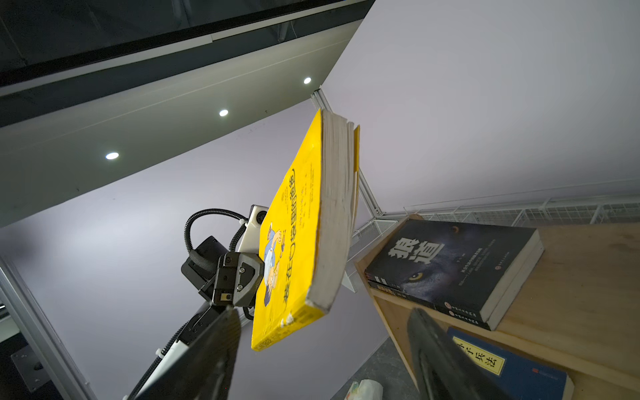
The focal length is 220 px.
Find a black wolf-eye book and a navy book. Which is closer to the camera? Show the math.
Black wolf-eye book: at (456, 267), depth ≈ 29.6 cm
Navy book: at (530, 381), depth ≈ 34.3 cm
Comparison: 29.6 < 34.3
Answer: black wolf-eye book
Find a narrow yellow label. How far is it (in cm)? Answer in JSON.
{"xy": [485, 359], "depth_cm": 40.0}
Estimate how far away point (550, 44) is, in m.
0.34
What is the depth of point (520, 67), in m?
0.39
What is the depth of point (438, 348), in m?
0.07
